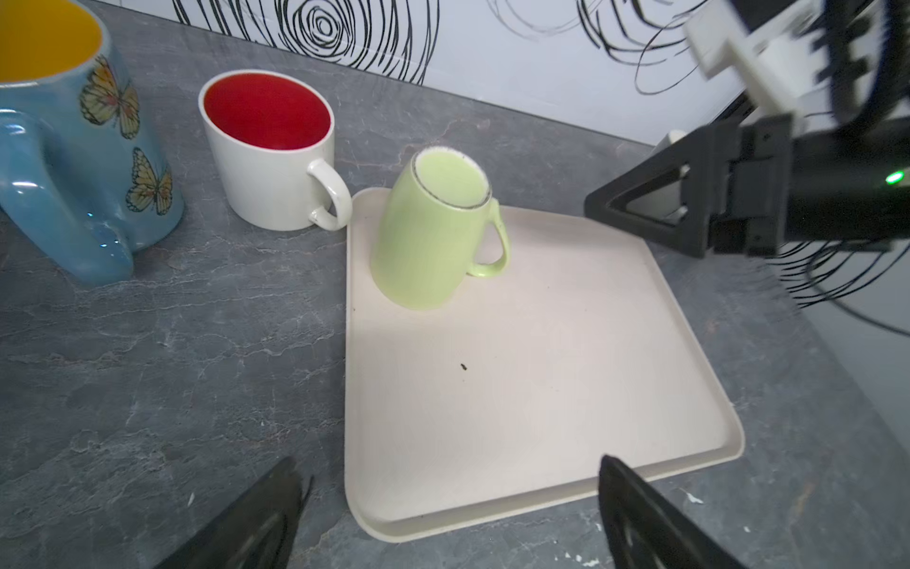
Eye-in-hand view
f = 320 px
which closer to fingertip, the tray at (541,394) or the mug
The mug
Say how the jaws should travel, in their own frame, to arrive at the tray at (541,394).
7.8 cm right, 11.4 cm down, 14.6 cm forward
